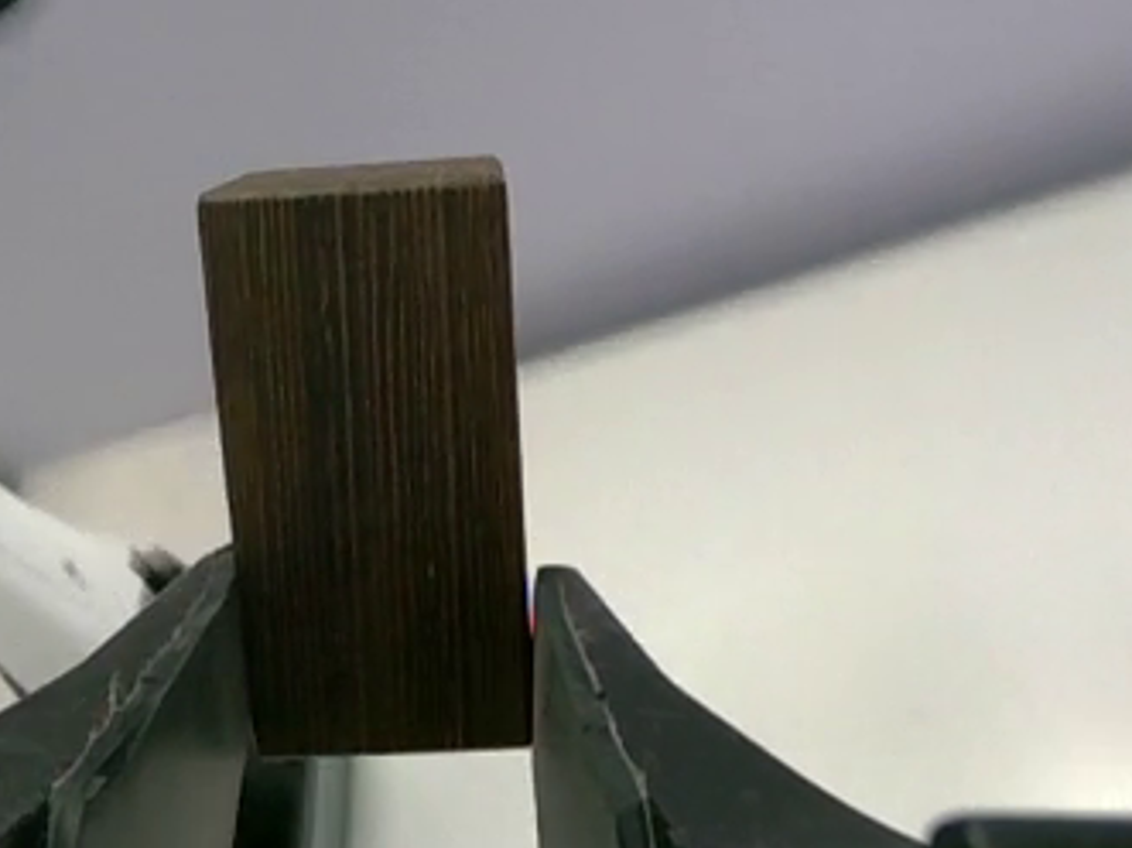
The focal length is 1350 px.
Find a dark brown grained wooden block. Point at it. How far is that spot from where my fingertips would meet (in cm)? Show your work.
Where the fingertips would meet: pixel (392, 588), depth ≈ 14.9 cm
Dark brown grained wooden block: pixel (357, 275), depth ≈ 12.7 cm
Forward = object depth − fingertip depth = 12.7 − 14.9 = -2.2 cm
Right of the fingertips ≈ -0.3 cm
Down from the fingertips ≈ -3.2 cm
Straight-line distance = √(forward² + right² + down²) = √((-2.2)² + (-0.3)² + (-3.2)²) = 3.9 cm
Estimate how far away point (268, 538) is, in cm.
13.5
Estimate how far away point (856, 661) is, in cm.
59.8
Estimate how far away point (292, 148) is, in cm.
77.7
